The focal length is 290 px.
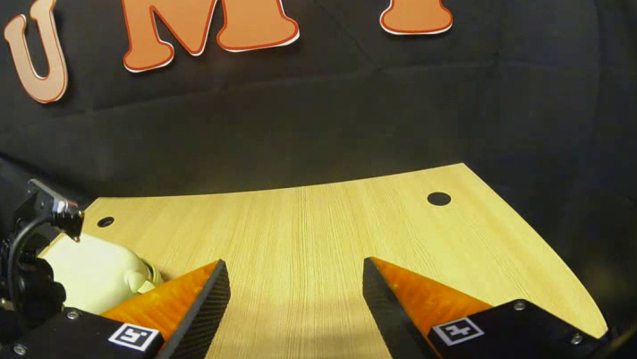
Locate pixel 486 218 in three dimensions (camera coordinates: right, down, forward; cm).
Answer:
(34.8, 10.4, 52.2)

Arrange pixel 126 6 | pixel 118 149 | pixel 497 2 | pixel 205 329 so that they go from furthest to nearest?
1. pixel 118 149
2. pixel 497 2
3. pixel 126 6
4. pixel 205 329

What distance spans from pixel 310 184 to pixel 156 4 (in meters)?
0.566

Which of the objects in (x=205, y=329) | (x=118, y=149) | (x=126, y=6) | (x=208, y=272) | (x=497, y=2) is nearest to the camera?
(x=205, y=329)

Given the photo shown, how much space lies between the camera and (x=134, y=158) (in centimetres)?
59.5

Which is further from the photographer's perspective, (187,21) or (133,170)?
(133,170)

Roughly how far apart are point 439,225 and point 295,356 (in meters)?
0.379

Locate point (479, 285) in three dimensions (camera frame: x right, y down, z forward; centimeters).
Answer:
(26.5, 20.5, 39.1)

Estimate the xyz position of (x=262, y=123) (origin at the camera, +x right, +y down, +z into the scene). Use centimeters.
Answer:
(-11.4, -13.0, 57.1)

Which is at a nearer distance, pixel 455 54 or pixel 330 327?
pixel 330 327

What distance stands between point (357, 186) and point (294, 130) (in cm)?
21.9

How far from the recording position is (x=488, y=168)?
2.363 feet

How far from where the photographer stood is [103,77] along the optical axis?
0.449 m

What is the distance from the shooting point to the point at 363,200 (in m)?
0.639

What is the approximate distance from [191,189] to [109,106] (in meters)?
0.307

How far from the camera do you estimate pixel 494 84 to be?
550mm

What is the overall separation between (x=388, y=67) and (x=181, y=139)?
47.2 cm

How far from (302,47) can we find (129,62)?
354 mm

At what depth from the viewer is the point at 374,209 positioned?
61.1 centimetres

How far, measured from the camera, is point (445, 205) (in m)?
0.585

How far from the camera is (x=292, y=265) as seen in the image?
0.494 m

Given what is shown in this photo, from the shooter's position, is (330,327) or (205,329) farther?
(330,327)

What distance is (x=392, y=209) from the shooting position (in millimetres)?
601
